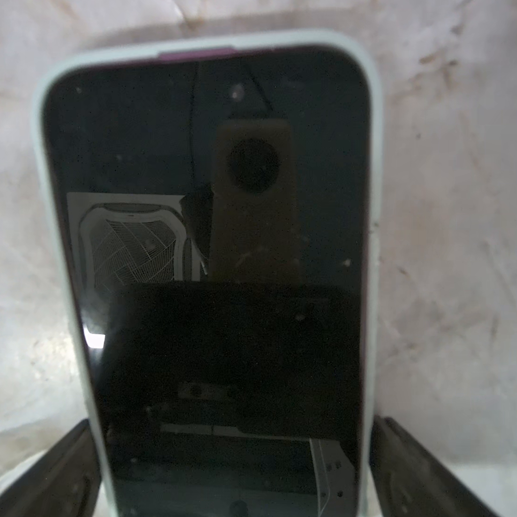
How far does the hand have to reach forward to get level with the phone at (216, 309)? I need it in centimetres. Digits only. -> 0.6
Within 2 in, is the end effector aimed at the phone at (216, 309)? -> Yep.
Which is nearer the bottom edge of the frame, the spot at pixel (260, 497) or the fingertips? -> The spot at pixel (260, 497).
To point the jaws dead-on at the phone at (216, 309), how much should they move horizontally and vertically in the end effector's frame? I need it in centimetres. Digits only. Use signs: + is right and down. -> -0.7, -3.9
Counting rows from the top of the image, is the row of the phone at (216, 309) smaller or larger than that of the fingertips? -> Smaller.
